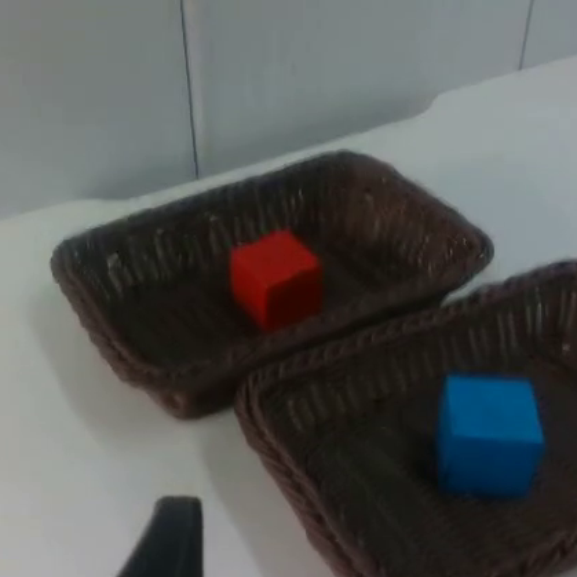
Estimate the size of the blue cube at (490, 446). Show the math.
True size ≈ 7.0 cm
Edge pixels: (490, 378), (490, 496)
Size in the image = 496 - 378 = 118 px
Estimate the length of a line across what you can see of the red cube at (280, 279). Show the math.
True size ≈ 6.9 cm
Edge pixels: (236, 297), (319, 264)
Size in the image = √((319 - 236)² + (297 - 264)²) = 89 px
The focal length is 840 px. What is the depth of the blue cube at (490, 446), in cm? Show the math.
Distance from the camera = focal length · true size / size in the image = 840 · 7.0 / 118 = 49.8 cm
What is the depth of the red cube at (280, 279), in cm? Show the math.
Distance from the camera = focal length · true size / size in the image = 840 · 6.9 / 89 = 65.1 cm
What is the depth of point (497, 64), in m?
0.95
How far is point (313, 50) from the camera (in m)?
0.84
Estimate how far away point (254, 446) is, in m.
0.49
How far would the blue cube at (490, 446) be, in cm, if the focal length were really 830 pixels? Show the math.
Distance from the camera = focal length · true size / size in the image = 830 · 7.0 / 118 = 49.2 cm
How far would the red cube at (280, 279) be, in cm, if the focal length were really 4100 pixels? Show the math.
Distance from the camera = focal length · true size / size in the image = 4100 · 6.9 / 89 = 317.9 cm
